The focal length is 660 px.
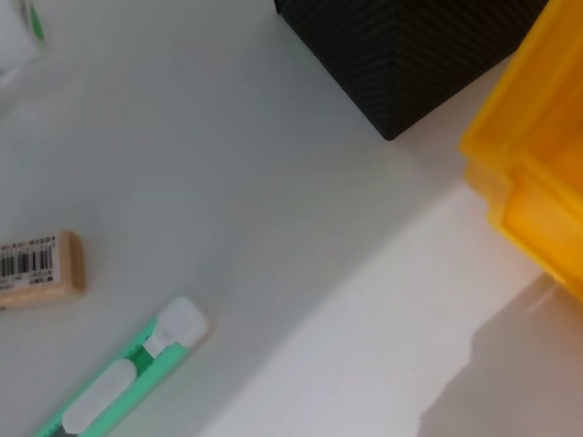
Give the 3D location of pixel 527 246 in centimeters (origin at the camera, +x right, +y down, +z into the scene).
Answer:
(6.8, 0.8, 19.4)

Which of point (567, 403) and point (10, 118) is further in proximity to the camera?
point (10, 118)

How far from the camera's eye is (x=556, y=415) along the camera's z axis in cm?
20.1

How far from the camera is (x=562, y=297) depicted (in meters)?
0.210

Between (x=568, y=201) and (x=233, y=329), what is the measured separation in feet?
0.369

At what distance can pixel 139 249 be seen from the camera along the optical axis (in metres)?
0.233

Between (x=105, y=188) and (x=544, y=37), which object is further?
(x=105, y=188)

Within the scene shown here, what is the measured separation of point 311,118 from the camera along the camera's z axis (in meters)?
0.241

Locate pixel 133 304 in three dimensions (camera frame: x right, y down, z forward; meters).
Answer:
(-0.054, 0.030, 0.228)

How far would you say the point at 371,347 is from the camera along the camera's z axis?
213mm

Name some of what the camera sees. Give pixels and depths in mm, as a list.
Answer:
- knife (98, 412): 207 mm
- eraser (34, 272): 221 mm

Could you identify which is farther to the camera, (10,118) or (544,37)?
(10,118)

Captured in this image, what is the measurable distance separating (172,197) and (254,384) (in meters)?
0.073

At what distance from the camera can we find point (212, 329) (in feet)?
0.727

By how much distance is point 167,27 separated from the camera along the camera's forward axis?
26.0 centimetres

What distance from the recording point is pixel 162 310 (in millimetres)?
216

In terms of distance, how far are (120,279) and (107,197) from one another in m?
0.032

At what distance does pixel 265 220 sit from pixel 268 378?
54mm
